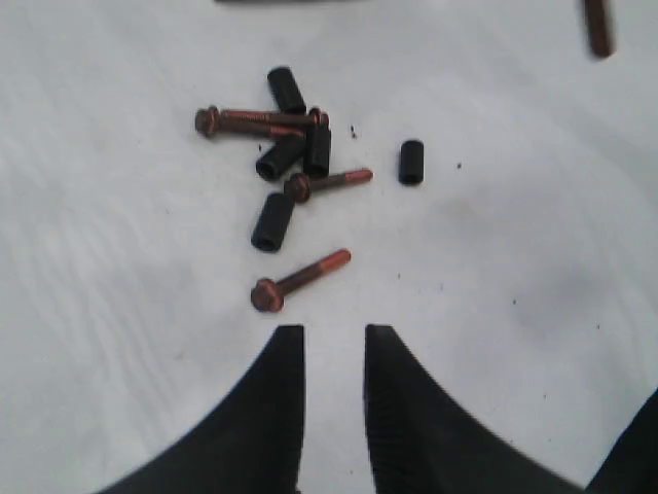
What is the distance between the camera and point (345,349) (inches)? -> 11.6 inches
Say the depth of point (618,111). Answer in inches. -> 24.4 inches
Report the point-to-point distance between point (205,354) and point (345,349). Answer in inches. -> 3.2 inches
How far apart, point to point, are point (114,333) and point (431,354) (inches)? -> 7.4 inches
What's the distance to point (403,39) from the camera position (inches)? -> 18.3 inches
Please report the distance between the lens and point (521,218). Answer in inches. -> 17.0 inches
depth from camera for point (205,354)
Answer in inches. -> 10.0 inches
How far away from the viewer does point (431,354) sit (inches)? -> 12.7 inches
